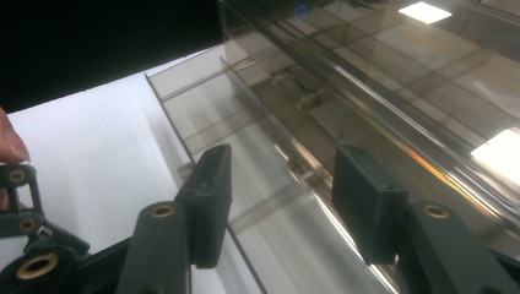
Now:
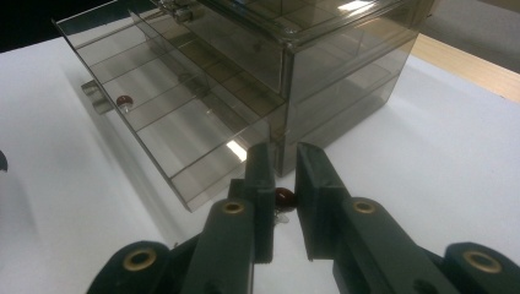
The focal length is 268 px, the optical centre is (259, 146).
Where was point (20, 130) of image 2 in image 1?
[105, 189]
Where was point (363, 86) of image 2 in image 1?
out of view
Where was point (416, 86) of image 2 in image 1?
out of view
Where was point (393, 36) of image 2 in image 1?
out of view
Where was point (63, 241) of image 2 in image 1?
out of view
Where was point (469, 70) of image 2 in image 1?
out of view
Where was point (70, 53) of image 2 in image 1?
[151, 92]
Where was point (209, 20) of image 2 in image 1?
[348, 119]
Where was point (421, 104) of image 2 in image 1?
out of view
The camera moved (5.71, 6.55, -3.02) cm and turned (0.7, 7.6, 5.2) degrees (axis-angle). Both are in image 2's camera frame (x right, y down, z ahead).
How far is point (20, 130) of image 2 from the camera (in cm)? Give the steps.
In image 1: (105, 189)
Lens distortion: small
Corrected for the turn = (105, 189) rotated by (-0.7, -7.6, -5.2) degrees = (58, 213)
Parallax in y = 213 - 130 = 83 px
Pixels from centre = 213 - 146 = 67 px
Depth = (focal length × move down - pixels from centre × move ahead) / parallax = (268 × 6.55 - 67 × (-3.02)) / 83 = (1755.4 - (-202.34)) / 83 = 1957.74 / 83 = 23.6 cm
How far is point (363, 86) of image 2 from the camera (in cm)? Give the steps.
In image 1: out of view, so can't triangulate
Estimated depth ≈ 19.0 cm
